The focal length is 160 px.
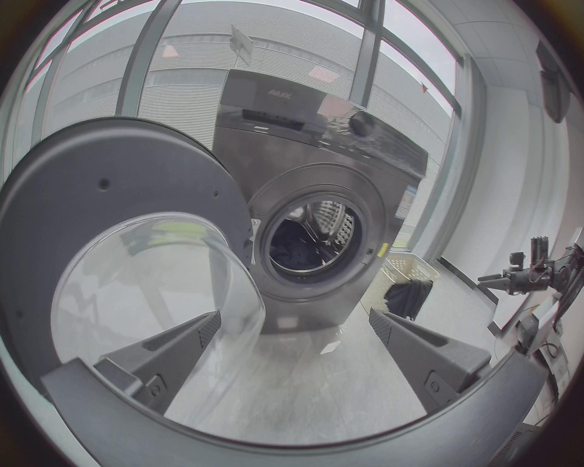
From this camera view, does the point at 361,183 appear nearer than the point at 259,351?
Yes

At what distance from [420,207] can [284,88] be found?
2.06 m

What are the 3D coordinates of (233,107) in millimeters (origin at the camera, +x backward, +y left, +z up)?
(-225, 105, 223)

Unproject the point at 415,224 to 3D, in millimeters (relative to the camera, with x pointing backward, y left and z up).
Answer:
(-1686, -1550, 101)

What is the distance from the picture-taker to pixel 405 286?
1.950ft

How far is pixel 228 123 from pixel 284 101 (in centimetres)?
11.1

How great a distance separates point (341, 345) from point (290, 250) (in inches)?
19.93

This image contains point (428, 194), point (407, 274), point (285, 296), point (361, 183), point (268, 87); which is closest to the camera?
point (268, 87)

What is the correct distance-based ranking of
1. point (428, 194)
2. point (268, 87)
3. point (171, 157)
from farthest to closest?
point (428, 194) → point (268, 87) → point (171, 157)

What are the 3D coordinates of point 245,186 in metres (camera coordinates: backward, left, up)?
(-0.311, 0.097, 0.095)

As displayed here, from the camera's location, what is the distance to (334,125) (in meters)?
0.28

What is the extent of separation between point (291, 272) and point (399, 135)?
0.52 metres

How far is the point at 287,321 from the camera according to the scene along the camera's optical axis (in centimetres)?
57.3

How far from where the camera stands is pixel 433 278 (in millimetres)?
717

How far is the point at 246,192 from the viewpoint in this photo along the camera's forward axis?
319 millimetres

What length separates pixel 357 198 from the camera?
15.29 inches

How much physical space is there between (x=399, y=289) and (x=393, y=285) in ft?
0.13

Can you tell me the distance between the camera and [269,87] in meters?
0.23

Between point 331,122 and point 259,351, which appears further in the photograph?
point 259,351

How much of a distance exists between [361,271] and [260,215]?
0.41 metres

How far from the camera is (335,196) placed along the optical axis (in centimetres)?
36.6

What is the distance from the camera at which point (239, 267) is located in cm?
21.2

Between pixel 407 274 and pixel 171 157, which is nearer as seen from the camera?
pixel 171 157
